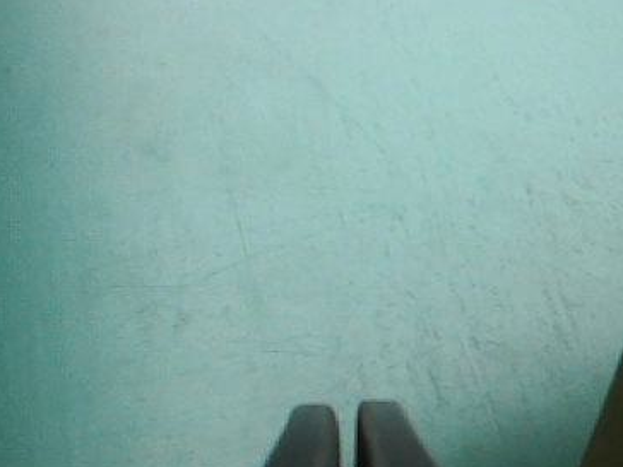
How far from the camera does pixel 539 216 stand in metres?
0.416

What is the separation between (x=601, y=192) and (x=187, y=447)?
0.245 metres

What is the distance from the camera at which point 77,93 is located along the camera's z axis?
39.7 cm

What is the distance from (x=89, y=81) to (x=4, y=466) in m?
0.179

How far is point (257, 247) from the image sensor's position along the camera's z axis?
378 millimetres

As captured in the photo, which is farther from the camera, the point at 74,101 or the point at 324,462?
the point at 74,101

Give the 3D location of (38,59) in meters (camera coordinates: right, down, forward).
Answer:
(-0.126, -0.081, 0.401)

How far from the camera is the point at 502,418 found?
361 mm

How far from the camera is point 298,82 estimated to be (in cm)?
42.6

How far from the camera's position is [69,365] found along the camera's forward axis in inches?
13.26

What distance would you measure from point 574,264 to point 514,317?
0.152ft

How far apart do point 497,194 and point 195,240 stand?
15.1 centimetres

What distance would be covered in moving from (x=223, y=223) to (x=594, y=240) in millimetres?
184

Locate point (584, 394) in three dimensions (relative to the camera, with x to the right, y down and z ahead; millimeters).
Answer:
(122, 72, 375)

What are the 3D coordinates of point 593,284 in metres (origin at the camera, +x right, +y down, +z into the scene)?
(0.135, 0.025, 0.403)

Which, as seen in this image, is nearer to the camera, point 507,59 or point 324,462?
point 324,462

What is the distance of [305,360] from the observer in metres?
0.357

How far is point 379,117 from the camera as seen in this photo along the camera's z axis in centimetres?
42.6

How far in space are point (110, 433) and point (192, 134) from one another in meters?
0.144

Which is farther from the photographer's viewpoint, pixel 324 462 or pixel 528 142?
pixel 528 142

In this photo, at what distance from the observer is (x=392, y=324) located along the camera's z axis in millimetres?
372
